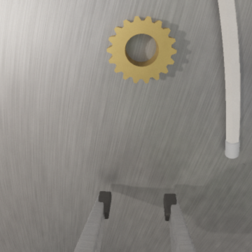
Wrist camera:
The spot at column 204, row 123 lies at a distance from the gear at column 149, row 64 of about 2 in.
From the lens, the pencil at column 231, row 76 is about 4 in away.
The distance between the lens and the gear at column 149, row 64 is 4 in.
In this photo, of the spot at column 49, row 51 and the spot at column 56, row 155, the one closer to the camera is the spot at column 49, row 51.
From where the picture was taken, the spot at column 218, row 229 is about 7 in away.
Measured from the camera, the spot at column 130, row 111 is 5 in away.
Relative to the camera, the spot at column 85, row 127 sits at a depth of 5 in.
